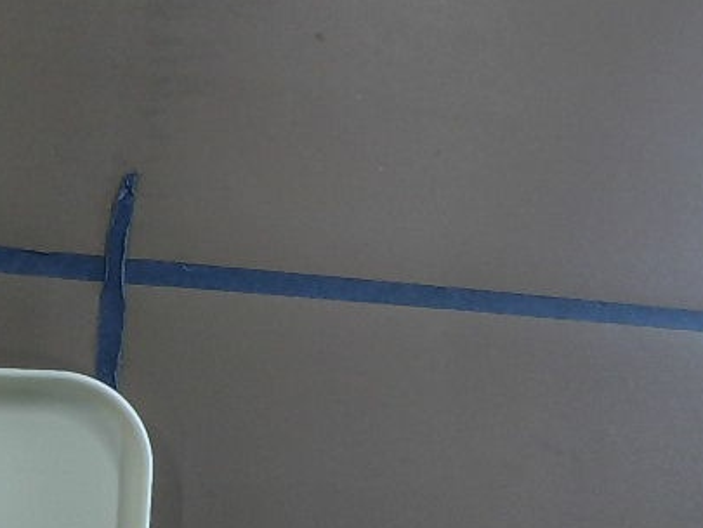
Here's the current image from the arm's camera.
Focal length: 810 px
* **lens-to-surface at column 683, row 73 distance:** 42.2 centimeters
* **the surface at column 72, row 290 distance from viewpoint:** 30.0 centimeters
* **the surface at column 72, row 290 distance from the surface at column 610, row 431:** 24.0 centimeters
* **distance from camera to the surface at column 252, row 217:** 32.9 centimeters
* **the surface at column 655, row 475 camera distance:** 36.8 centimeters
